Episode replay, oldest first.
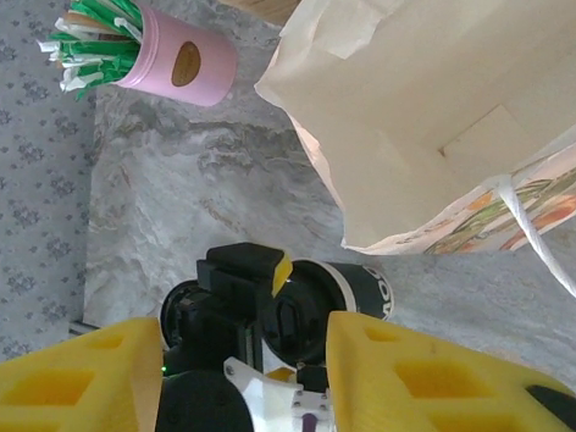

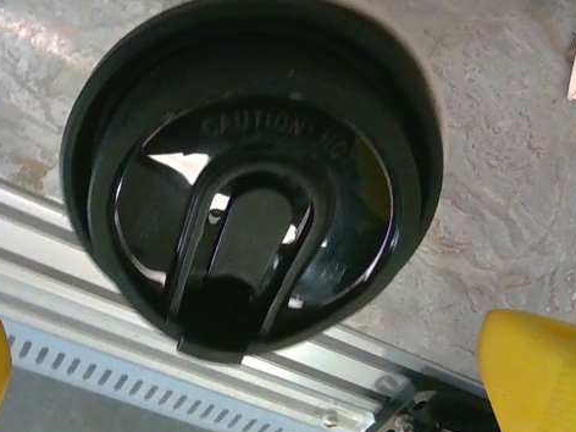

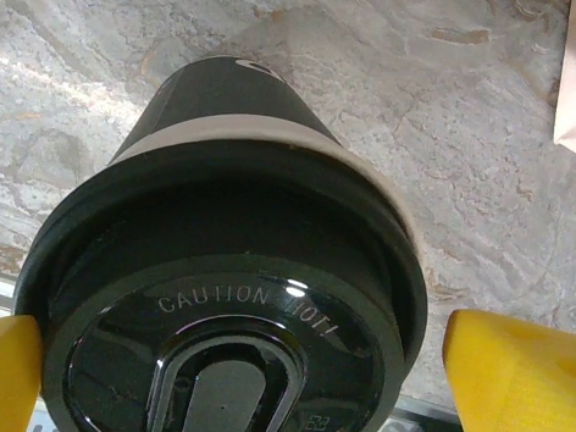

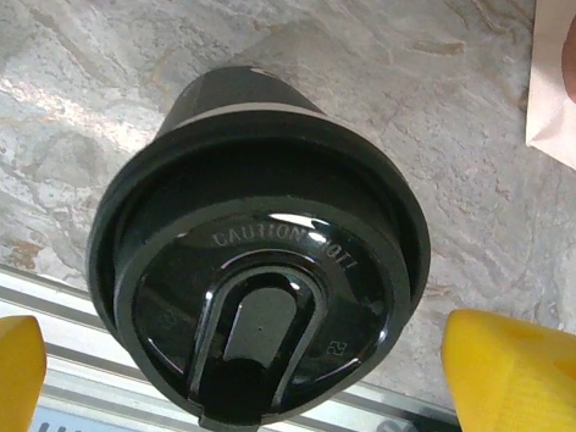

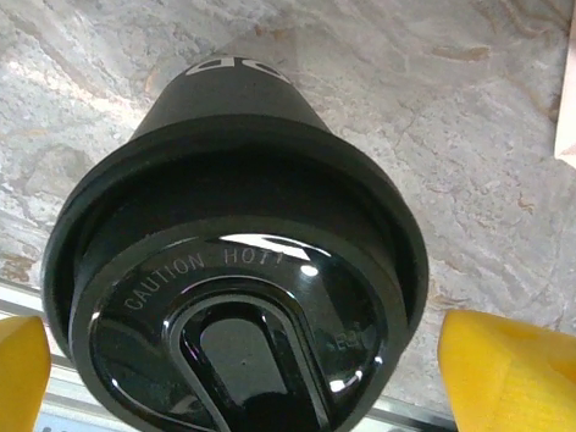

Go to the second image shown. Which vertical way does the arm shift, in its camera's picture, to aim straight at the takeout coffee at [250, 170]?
Up
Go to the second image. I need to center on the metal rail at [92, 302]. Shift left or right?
Left
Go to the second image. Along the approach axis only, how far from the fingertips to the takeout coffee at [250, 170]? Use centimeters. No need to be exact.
3 centimeters
